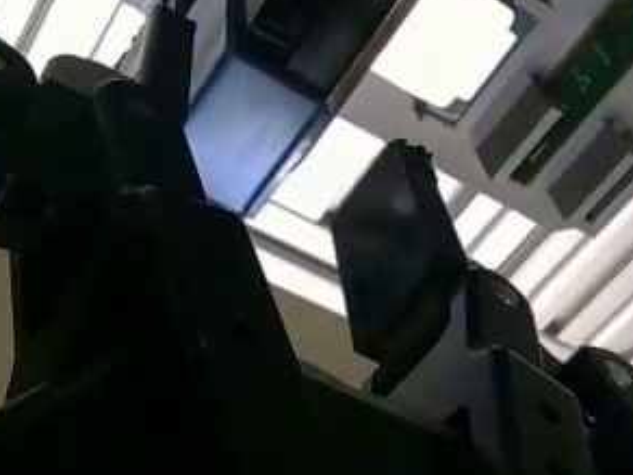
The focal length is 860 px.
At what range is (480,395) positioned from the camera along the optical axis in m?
0.100

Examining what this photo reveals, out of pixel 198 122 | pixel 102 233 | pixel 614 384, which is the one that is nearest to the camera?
pixel 102 233

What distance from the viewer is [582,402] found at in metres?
0.117

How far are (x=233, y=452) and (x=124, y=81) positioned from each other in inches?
2.64

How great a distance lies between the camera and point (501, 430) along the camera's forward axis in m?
0.092

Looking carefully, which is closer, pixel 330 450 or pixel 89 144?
pixel 330 450

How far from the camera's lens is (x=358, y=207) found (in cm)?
15.6

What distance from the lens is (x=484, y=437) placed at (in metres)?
0.093

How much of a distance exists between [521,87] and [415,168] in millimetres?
173

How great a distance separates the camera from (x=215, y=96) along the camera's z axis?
0.469 feet

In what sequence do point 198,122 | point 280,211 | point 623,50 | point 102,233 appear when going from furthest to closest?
point 280,211, point 623,50, point 198,122, point 102,233

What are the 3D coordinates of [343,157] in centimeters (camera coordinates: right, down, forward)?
(1.0, -3.1, 33.4)

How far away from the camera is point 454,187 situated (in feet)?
1.132

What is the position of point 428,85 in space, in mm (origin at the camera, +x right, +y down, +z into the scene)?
(38, -52, 294)

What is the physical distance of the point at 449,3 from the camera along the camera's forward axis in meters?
0.278

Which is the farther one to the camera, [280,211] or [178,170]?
[280,211]

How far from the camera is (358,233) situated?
0.153 metres

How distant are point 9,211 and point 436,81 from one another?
21.5cm

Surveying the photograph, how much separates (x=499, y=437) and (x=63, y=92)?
69 millimetres

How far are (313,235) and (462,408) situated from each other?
0.257 m

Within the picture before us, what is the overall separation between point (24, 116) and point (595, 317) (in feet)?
1.095

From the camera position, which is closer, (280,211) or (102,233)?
(102,233)

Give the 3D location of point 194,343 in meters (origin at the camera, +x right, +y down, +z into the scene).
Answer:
(-0.011, 0.009, 0.078)
